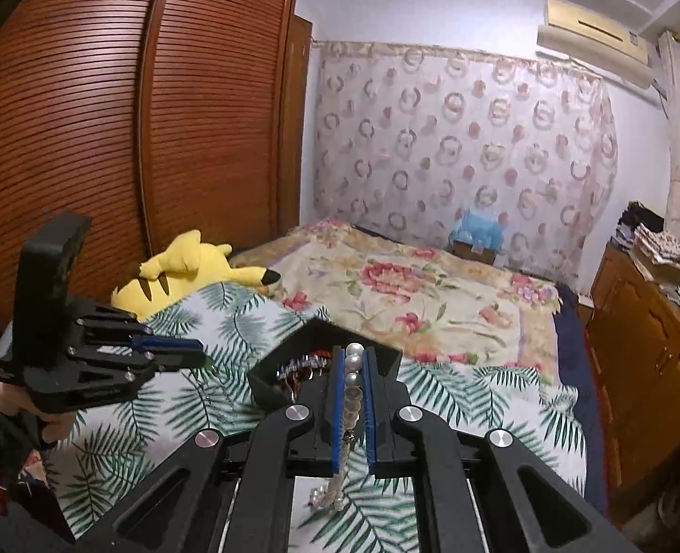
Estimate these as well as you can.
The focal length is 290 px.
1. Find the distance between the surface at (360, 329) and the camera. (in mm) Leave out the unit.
874
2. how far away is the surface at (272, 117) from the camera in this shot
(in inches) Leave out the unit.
49.0
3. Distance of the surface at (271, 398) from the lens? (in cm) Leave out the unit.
27.9
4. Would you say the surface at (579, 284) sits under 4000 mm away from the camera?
yep
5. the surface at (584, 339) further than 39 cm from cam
yep
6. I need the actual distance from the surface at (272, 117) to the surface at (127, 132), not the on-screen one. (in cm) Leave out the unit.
73.0
